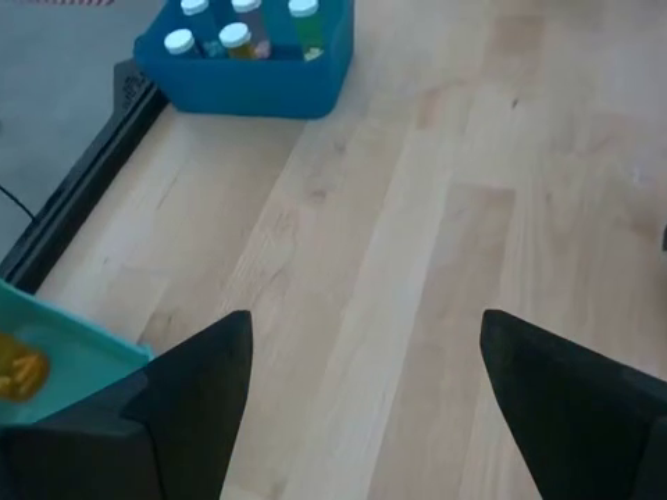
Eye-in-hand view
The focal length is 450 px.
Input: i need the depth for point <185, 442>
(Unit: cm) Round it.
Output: 7cm
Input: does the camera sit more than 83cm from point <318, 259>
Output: no
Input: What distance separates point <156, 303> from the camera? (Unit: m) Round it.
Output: 0.34m
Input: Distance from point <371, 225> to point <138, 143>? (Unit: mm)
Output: 253mm
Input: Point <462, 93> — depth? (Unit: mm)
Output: 397mm
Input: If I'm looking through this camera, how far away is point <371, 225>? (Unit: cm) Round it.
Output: 34cm
